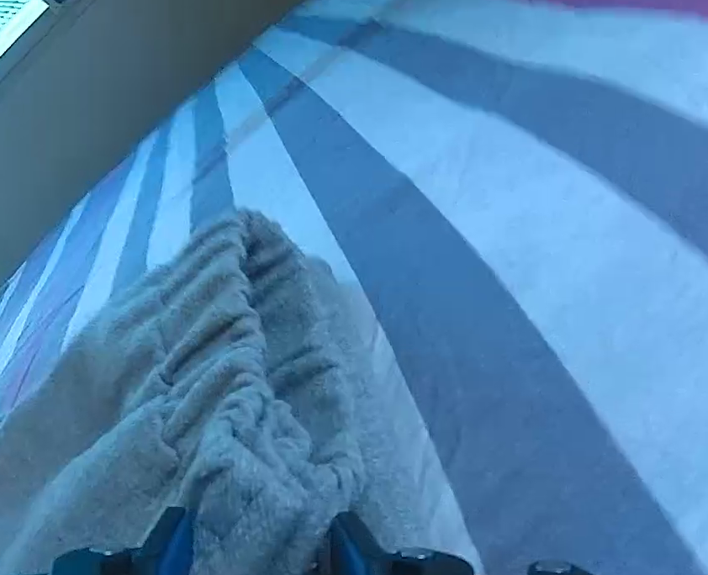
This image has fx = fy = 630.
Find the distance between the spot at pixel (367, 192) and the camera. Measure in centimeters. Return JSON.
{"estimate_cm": 35.5}
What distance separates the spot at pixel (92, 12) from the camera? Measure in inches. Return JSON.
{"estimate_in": 67.3}
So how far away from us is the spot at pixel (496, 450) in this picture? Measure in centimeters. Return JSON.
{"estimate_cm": 17.7}
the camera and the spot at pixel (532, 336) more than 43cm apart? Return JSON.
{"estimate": false}
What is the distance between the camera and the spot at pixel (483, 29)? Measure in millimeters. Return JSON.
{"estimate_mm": 435}
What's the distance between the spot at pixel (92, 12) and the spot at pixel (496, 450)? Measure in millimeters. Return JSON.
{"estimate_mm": 1975}
